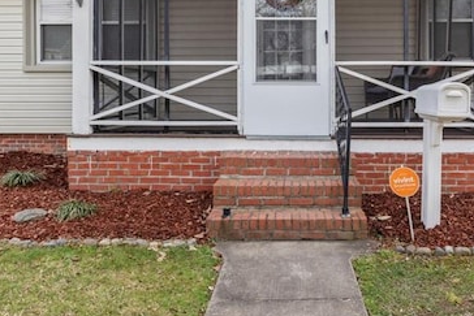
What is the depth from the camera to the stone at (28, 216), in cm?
407.4
